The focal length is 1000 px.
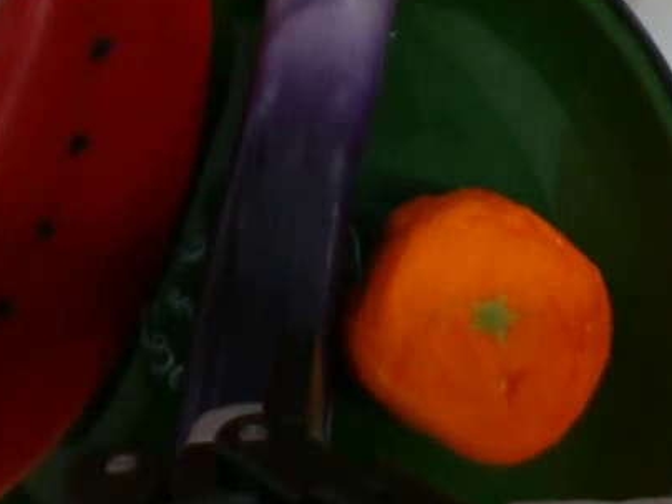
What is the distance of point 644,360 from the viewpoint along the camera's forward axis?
0.242 metres

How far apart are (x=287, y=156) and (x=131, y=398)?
2.90 inches

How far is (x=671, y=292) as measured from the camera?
0.783ft

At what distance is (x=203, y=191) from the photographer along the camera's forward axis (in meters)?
0.238

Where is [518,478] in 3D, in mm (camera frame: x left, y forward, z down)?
(-45, 249, 56)

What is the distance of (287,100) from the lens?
210mm

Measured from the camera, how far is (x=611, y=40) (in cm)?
23.0

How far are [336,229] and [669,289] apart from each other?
86mm

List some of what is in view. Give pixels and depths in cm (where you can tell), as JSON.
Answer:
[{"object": "watermelon slice", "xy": [27, 181]}, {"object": "orange", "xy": [480, 324], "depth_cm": 21.0}, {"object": "eggplant", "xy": [299, 146], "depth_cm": 21.0}]

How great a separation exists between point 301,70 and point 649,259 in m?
0.097

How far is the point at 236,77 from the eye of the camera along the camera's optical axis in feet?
0.788

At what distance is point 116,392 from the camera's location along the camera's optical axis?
9.48 inches

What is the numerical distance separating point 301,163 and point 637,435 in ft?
0.351

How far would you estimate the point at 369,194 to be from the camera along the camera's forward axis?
24.4cm

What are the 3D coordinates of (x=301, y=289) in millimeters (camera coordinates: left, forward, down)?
(7, 208, 8)
